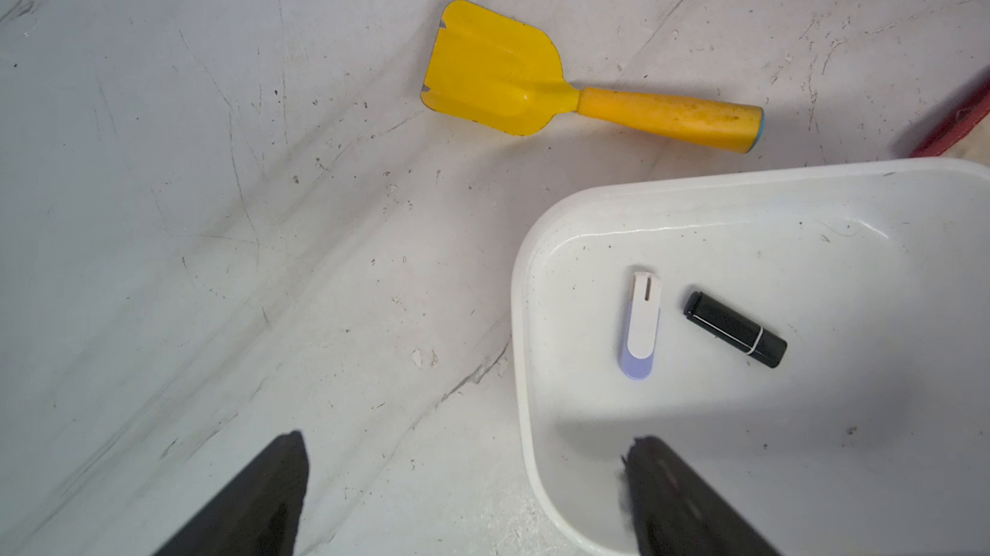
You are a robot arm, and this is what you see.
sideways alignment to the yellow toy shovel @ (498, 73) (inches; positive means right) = 0.6
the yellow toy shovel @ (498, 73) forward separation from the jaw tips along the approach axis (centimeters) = 21.1
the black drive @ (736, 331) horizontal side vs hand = right
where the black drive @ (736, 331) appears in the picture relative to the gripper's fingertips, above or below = above
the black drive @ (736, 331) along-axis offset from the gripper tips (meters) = 0.125
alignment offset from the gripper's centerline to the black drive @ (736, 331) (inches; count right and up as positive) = 6.1, -2.7
